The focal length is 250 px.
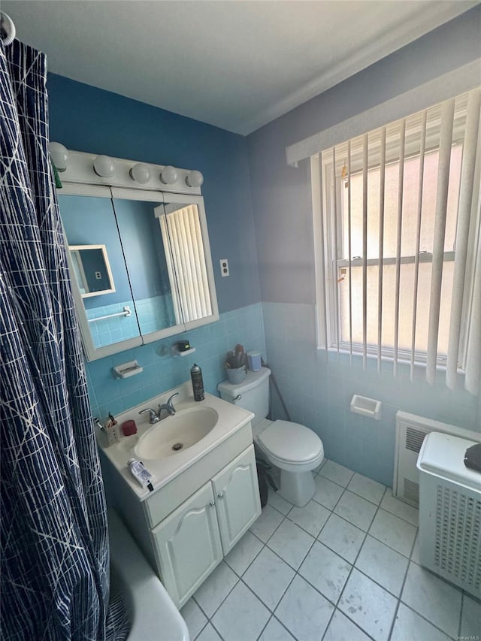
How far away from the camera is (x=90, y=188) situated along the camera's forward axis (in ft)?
3.69

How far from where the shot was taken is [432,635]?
1.01m

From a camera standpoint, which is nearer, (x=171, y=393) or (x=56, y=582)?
(x=56, y=582)

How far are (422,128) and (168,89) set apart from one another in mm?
1191

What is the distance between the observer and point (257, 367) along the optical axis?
73.5 inches

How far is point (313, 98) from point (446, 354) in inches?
62.0

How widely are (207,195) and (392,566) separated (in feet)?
7.45

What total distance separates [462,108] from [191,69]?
1.17 meters

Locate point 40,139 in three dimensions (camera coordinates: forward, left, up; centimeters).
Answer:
(65, 52, 47)

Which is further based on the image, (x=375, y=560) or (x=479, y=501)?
(x=375, y=560)

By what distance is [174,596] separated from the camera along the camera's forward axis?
1093 mm

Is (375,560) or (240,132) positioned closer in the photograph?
(375,560)

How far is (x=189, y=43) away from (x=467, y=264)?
4.89 ft

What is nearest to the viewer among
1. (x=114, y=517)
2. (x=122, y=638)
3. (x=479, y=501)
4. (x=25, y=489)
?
(x=25, y=489)

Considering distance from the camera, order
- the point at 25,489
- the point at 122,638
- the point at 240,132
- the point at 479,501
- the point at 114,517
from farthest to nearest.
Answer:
the point at 240,132 → the point at 114,517 → the point at 479,501 → the point at 122,638 → the point at 25,489

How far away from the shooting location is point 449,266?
3.97 feet

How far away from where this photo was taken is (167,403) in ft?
4.60

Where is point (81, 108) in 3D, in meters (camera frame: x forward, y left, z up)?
(1.12, 0.71, 0.94)

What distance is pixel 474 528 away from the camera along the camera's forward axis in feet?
3.45

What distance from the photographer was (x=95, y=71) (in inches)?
41.9

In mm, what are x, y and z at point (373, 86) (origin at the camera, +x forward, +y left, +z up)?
(1213, -645, 1130)

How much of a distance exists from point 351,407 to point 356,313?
61cm

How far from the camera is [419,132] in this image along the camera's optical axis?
115cm
